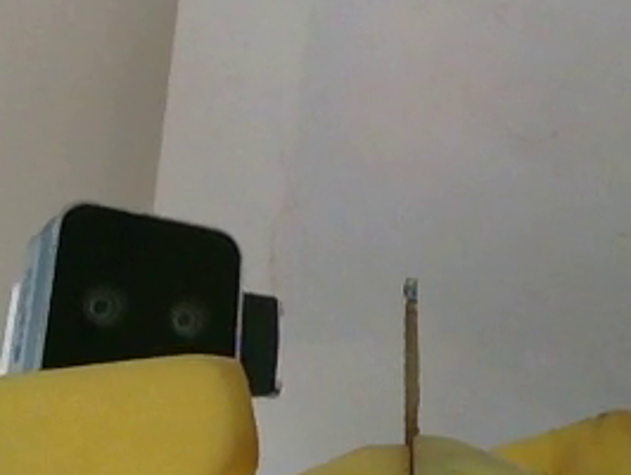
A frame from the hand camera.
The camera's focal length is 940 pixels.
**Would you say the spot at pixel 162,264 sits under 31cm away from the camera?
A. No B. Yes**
B. Yes

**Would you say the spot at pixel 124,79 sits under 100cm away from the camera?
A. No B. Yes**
B. Yes

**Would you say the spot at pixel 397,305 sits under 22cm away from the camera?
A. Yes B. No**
B. No

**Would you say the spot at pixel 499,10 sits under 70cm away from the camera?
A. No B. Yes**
B. Yes

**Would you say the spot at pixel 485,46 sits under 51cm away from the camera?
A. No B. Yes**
B. Yes

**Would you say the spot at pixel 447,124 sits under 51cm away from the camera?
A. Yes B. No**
A. Yes

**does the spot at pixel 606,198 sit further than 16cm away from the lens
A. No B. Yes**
B. Yes

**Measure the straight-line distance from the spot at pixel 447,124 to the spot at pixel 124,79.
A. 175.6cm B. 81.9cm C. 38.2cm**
C. 38.2cm

